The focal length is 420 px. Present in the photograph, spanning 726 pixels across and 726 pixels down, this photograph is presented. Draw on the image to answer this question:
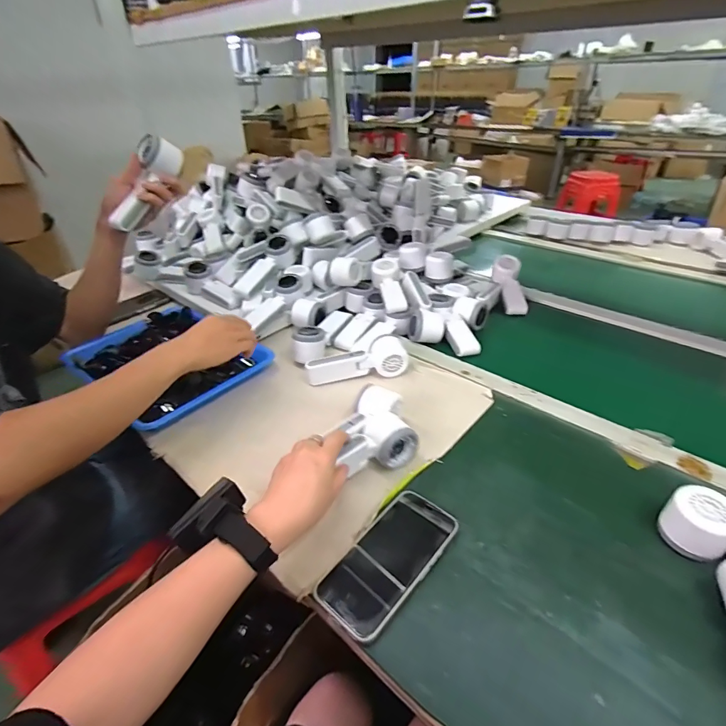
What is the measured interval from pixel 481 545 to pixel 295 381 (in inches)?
15.68

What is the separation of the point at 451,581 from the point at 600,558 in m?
0.16

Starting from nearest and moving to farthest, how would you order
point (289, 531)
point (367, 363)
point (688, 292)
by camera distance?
point (289, 531), point (367, 363), point (688, 292)

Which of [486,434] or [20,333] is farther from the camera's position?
[20,333]

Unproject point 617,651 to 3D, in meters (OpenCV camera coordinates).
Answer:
(0.225, 0.256, 0.370)

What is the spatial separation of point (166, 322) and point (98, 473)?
0.35 metres

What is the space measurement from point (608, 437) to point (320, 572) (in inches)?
16.72

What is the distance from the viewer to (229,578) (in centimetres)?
35.7

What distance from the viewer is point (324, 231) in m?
0.94

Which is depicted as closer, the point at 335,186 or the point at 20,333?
the point at 20,333

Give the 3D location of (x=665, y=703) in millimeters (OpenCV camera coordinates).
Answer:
(245, 276, 339)

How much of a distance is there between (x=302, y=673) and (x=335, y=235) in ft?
2.77

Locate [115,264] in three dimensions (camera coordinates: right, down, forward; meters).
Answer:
(-0.473, -0.189, 0.799)

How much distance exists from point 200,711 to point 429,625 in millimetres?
679

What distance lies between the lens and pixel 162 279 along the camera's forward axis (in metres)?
1.05

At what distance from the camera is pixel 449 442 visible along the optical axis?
0.58 m

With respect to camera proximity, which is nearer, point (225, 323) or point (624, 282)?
point (225, 323)

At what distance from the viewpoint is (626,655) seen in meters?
0.37

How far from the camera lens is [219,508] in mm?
383

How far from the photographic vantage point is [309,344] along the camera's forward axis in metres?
0.73

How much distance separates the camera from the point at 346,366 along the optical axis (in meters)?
0.70

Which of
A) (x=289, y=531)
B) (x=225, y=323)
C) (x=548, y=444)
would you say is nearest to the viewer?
(x=289, y=531)

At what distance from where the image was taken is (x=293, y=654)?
636mm
